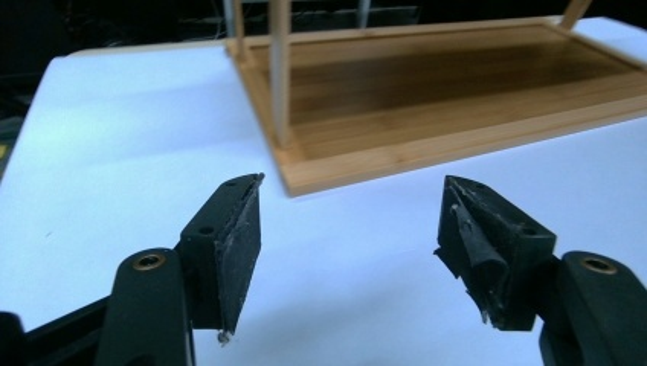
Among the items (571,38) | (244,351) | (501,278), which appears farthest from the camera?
(571,38)

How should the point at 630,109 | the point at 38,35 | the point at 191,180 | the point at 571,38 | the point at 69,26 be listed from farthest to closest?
the point at 69,26 → the point at 38,35 → the point at 571,38 → the point at 630,109 → the point at 191,180

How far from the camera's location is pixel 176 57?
1.107 ft

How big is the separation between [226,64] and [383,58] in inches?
6.43

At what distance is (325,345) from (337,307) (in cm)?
1.9

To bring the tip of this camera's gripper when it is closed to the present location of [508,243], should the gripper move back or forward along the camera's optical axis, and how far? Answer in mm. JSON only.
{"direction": "back", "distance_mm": 41}

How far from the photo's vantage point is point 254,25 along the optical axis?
1.998m

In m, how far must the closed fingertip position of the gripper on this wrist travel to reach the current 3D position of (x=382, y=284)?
0.077

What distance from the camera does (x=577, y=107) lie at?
308 millimetres

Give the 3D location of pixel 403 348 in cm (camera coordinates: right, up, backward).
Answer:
(3.7, -7.6, -14.9)

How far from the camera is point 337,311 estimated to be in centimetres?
15.9

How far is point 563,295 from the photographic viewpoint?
0.063 meters

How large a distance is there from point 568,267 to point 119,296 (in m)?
0.083

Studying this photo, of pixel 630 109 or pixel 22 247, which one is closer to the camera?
pixel 22 247

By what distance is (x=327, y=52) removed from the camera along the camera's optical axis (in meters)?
0.348

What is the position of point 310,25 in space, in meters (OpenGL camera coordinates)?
(-0.073, 1.000, -2.095)

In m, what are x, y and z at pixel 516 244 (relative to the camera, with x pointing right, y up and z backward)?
(0.041, -0.013, -0.069)

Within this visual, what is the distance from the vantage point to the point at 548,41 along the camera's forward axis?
1.394ft

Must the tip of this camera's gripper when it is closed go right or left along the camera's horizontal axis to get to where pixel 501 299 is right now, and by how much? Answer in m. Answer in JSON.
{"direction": "right", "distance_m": 0.030}

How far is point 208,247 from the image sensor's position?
6.9cm

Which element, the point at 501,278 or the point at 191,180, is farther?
the point at 191,180

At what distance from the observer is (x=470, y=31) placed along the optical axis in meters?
0.430

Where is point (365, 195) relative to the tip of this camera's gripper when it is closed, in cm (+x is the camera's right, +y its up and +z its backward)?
(1.7, -0.2, -10.2)

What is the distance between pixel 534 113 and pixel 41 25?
1.595 meters

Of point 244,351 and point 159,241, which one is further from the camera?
point 159,241

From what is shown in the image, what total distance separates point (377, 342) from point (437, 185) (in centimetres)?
11.7

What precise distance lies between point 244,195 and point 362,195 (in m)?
0.134
